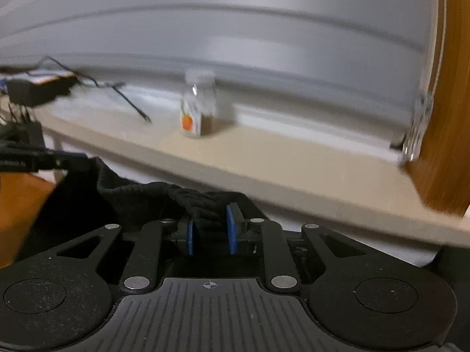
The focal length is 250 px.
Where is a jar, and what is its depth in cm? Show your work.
Position in the image: (199, 99)
Edge pixels: (198, 70), (198, 136)
Size in the image = 136 - 70 = 66 px
Actual size ~ 9.0 cm
Distance from the camera = focal length * actual size / size in the image = 250 * 9.0 / 66 = 34.1 cm
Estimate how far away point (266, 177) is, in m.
0.27
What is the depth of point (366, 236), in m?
0.28
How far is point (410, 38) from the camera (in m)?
0.22
